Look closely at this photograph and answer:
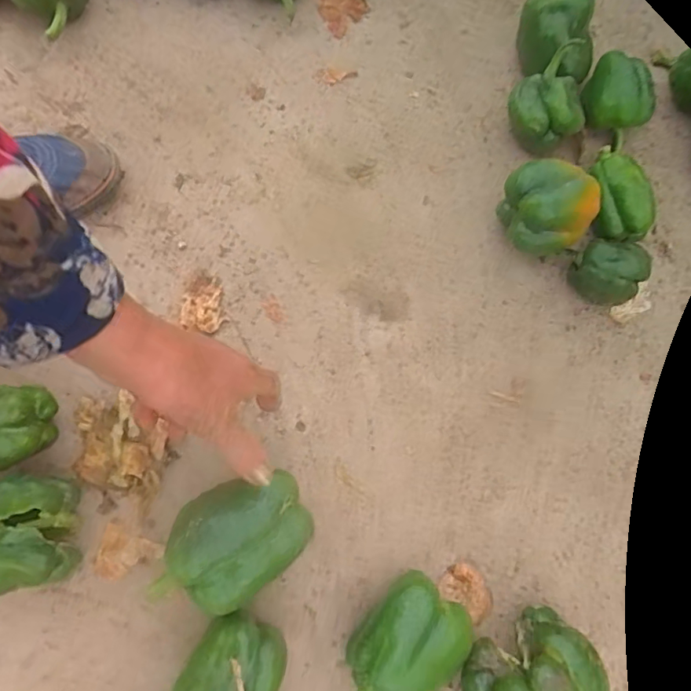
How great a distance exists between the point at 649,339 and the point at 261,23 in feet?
1.62

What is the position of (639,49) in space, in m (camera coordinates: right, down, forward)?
(0.311, -0.314, 0.561)

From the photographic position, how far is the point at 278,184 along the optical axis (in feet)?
1.66

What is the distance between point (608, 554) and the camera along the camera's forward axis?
1.371 ft

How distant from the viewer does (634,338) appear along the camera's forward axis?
47.3 centimetres

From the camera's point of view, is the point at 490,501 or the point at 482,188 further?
the point at 482,188

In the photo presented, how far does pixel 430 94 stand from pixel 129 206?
313 millimetres

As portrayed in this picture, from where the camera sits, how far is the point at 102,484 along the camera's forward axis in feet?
1.39

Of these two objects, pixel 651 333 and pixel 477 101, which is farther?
pixel 477 101

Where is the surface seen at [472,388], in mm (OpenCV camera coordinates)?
(109, 37, 455)

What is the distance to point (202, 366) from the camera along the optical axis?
0.31 meters

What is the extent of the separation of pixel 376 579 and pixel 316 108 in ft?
1.44

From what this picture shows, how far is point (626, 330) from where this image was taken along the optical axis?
18.67 inches

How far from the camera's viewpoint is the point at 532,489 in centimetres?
43.0

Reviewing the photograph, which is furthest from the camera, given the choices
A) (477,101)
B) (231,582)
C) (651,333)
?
(477,101)

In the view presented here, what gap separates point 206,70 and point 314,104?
0.12 m

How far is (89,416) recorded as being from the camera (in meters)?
0.43

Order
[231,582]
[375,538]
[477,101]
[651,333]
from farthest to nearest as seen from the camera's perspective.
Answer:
[477,101], [651,333], [375,538], [231,582]

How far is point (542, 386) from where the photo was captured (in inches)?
17.96

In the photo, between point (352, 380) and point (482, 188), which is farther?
point (482, 188)

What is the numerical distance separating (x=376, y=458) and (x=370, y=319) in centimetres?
12.1

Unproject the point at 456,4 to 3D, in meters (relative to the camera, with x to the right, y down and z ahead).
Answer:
(0.113, -0.347, 0.539)

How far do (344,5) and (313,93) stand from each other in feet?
0.34
